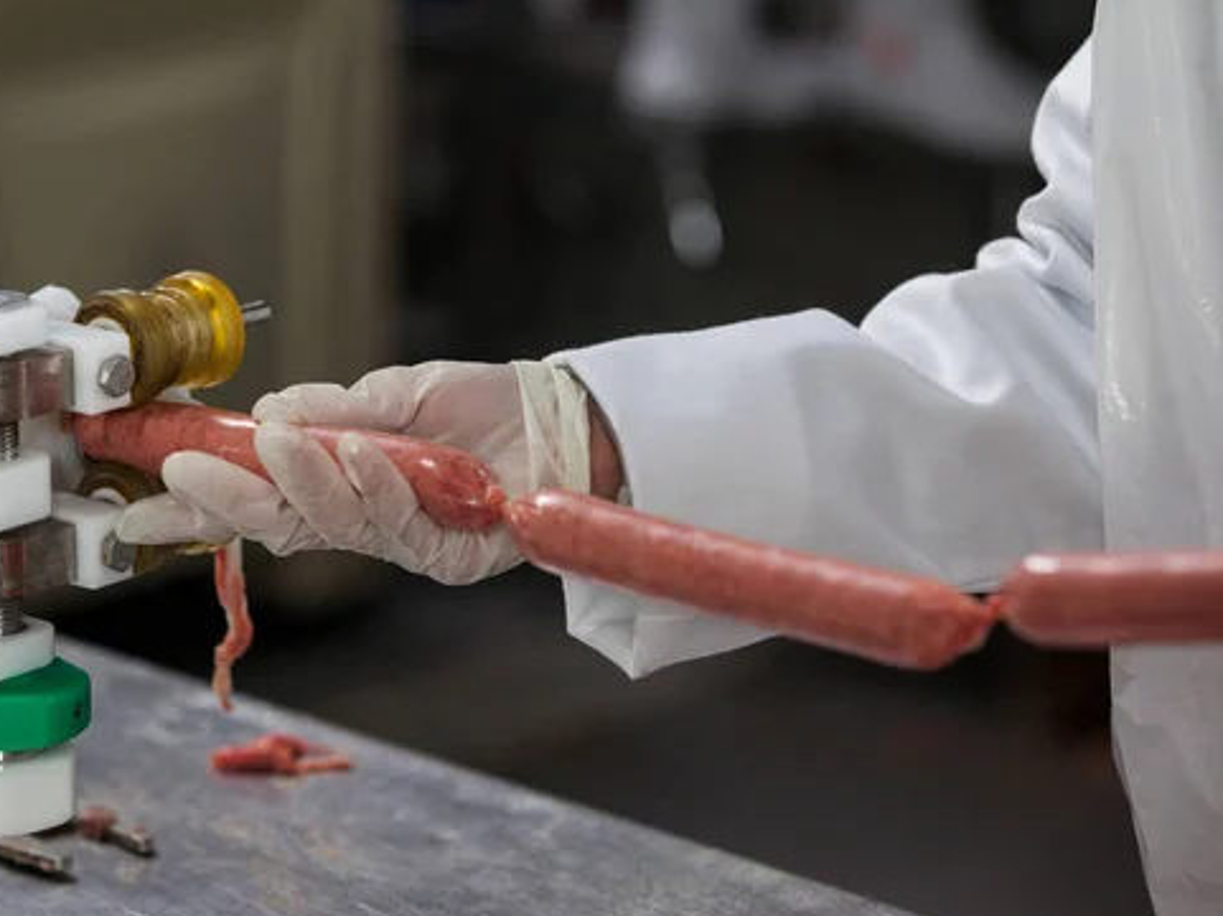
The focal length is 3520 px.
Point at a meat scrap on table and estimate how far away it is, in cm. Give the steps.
Position in the image: (278, 759)
Opposite edges: (212, 756), (352, 762)
Size in the image = sqrt((352 - 212)^2 + (762 - 756)^2) = 140 px
Actual size: about 5.8 cm
Distance from the camera = focal length * actual size / size in the image = 3520 * 5.8 / 140 = 145.8 cm
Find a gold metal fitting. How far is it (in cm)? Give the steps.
Position in the image: (176, 332)
Opposite edges: (80, 311), (242, 347)
Size in the image = sqrt((242 - 80)^2 + (347 - 311)^2) = 166 px
Actual size: about 5.8 cm
Distance from the camera = focal length * actual size / size in the image = 3520 * 5.8 / 166 = 123.0 cm
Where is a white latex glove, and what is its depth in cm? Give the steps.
Position in the image: (367, 479)
Opposite edges: (118, 525), (586, 423)
Size in the image = sqrt((586 - 118)^2 + (525 - 423)^2) = 479 px
Actual size: about 17.2 cm
Distance from the camera = focal length * actual size / size in the image = 3520 * 17.2 / 479 = 126.4 cm
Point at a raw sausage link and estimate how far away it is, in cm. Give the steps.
Position in the image: (751, 583)
Opposite edges: (507, 517), (980, 639)
Size in the image = sqrt((980 - 507)^2 + (639 - 517)^2) = 488 px
Actual size: about 14.8 cm
Distance from the camera = focal length * actual size / size in the image = 3520 * 14.8 / 488 = 106.8 cm
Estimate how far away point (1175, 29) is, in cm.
137.3
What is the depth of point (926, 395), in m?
1.353
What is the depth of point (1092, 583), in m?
1.040
